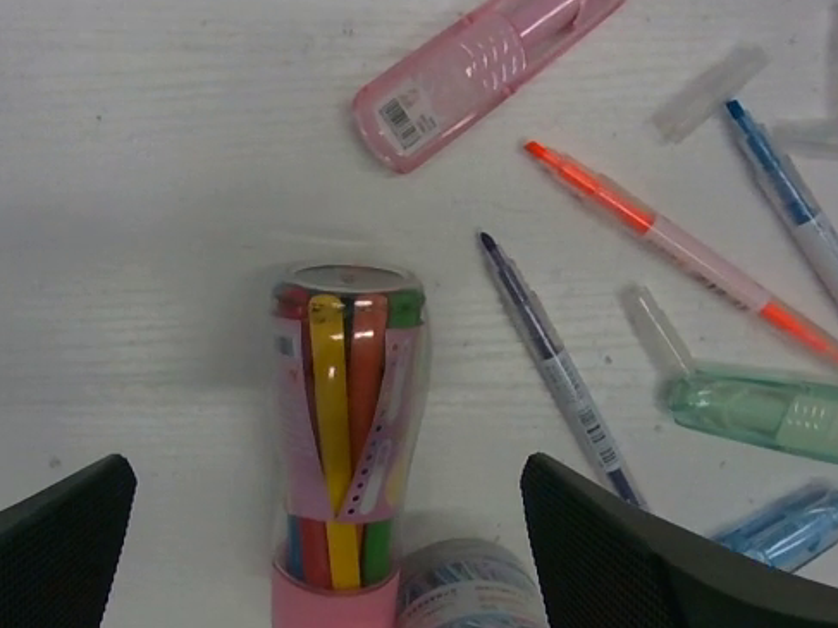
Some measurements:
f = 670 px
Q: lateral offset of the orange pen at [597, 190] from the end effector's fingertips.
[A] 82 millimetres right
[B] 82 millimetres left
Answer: [A]
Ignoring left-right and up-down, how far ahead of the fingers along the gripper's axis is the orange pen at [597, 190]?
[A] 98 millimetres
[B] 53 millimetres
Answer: [A]
